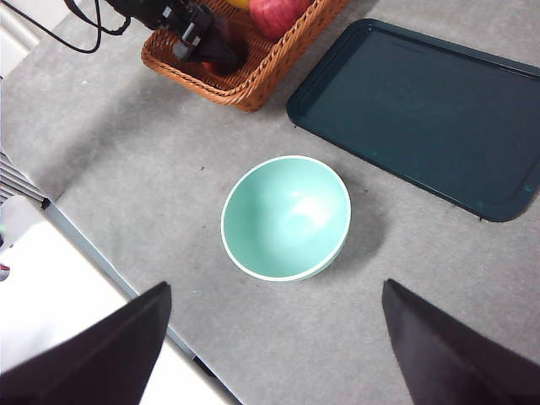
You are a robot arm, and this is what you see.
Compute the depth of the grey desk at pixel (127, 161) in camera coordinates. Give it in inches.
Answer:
Approximately 19.7 in.
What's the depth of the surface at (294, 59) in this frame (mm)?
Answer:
Approximately 468 mm.
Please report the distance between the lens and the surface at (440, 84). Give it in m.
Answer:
Approximately 0.402 m.
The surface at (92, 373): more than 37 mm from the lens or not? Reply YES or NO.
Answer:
YES.
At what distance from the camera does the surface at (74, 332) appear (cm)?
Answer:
Approximately 41.7 cm.
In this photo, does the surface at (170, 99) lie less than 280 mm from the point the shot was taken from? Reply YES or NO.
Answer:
NO.
